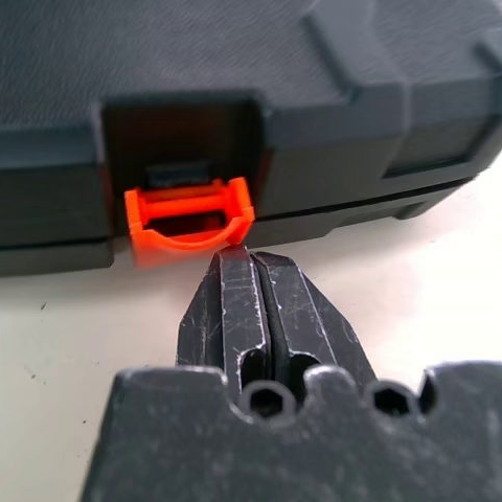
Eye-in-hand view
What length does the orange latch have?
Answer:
Probably 0.028 metres.
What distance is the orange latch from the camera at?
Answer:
Looks like 0.099 metres.
